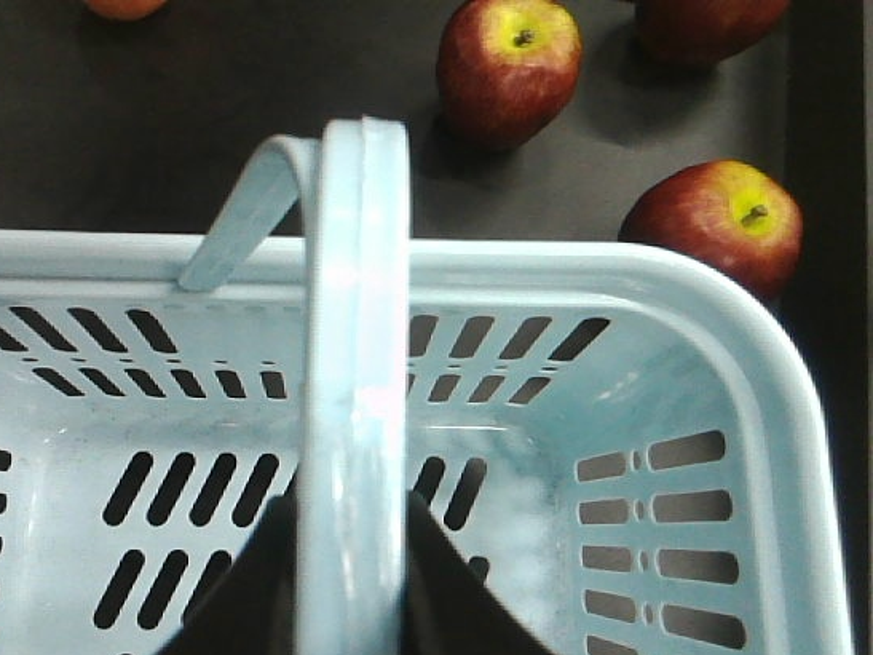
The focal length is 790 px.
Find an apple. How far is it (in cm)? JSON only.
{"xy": [509, 56], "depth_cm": 38.8}
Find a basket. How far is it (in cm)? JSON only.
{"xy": [80, 424], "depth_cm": 34.0}
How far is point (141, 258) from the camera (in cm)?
21.5
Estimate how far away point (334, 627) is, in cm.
9.0
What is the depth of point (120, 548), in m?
0.331
